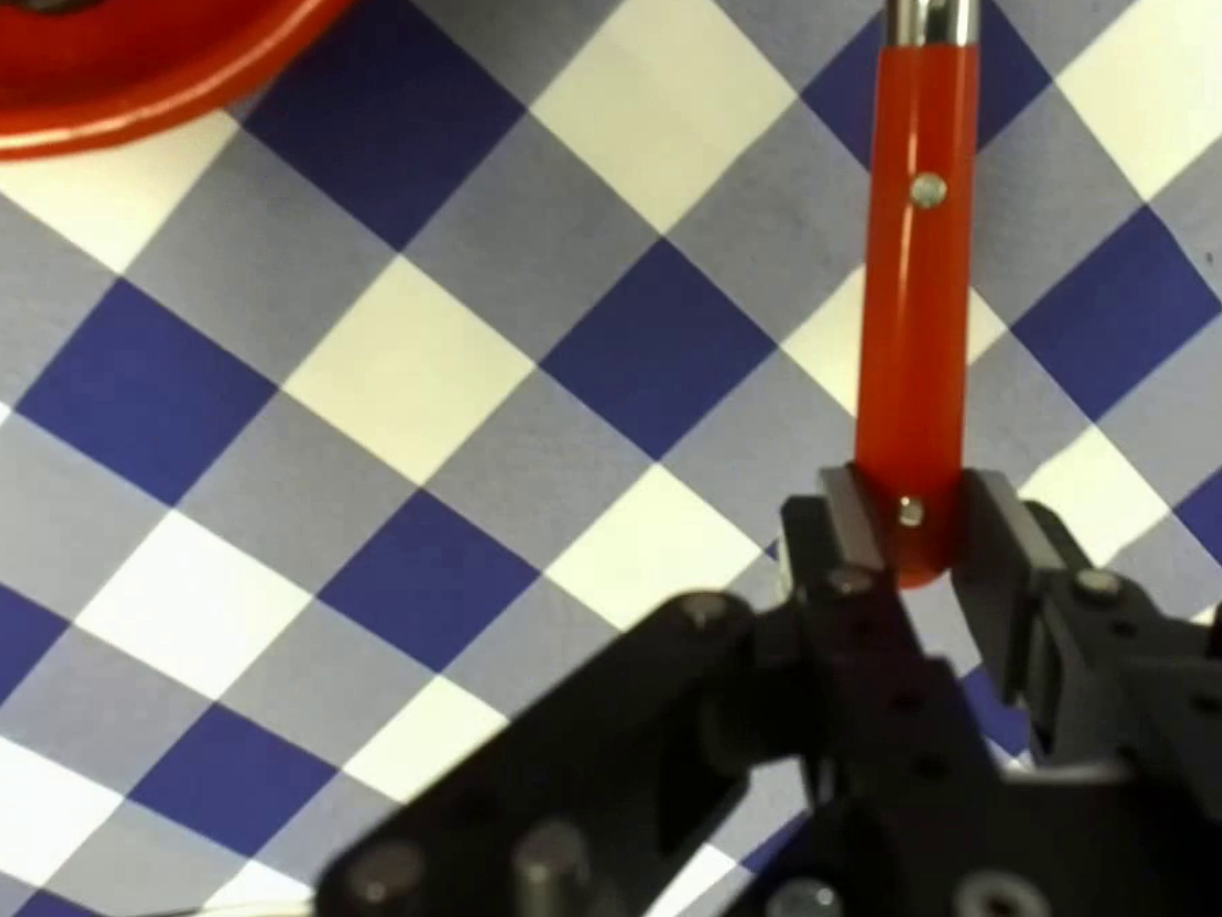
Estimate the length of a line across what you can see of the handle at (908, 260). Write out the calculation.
Actual size ~ 1.6 cm
Opposite edges: (866, 259), (970, 263)
Apparent size = sqrt((970 - 866)**2 + (263 - 259)**2) = 104 px
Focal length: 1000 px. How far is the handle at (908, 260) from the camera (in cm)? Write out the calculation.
Distance = focal length * actual size / apparent size = 1000 * 1.6 / 104 = 15.4 cm
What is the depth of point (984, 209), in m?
0.23
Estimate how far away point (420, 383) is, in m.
0.23
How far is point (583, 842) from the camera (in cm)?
8.6
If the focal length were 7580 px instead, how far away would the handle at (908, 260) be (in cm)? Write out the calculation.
Distance = focal length * actual size / apparent size = 7580 * 1.6 / 104 = 116.6 cm
